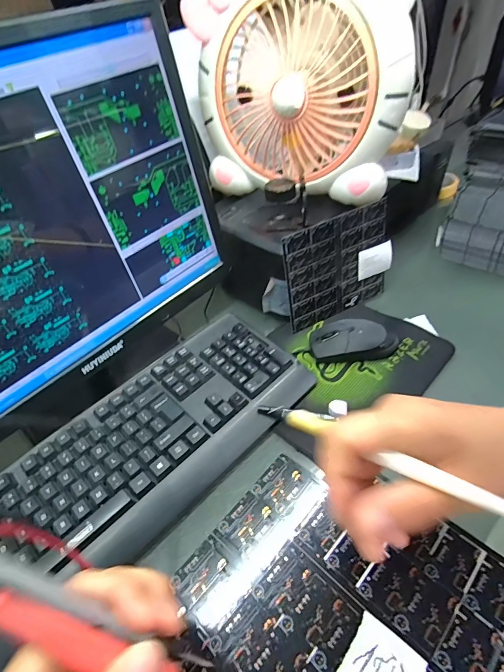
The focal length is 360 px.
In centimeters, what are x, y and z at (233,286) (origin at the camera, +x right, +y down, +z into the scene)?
(-3.0, -7.9, 59.8)

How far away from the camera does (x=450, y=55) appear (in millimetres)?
1469

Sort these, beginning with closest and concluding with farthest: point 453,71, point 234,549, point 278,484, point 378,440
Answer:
1. point 378,440
2. point 234,549
3. point 278,484
4. point 453,71

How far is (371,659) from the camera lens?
0.634 ft

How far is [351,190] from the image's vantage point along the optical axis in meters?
0.486

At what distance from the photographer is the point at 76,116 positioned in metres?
0.333

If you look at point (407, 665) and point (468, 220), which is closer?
point (407, 665)

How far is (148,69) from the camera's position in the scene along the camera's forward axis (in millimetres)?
367

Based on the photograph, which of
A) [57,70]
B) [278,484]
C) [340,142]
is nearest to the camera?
[278,484]

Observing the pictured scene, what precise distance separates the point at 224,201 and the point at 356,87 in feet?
0.780

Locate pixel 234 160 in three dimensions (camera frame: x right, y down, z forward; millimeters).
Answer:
(-24, -244, 520)

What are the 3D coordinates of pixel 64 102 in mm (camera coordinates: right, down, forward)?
(-163, -202, 324)

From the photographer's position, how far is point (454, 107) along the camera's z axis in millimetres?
1439

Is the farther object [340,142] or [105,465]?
[340,142]

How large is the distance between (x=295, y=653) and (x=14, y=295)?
35.9 cm

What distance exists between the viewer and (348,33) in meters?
0.401

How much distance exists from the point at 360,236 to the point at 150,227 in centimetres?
27.5

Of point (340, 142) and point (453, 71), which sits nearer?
point (340, 142)

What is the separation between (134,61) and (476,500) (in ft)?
1.440

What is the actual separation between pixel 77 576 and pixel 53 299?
0.275 meters

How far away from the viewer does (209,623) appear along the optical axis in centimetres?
21.4

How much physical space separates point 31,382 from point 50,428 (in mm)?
86

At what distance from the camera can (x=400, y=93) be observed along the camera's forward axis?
420 millimetres
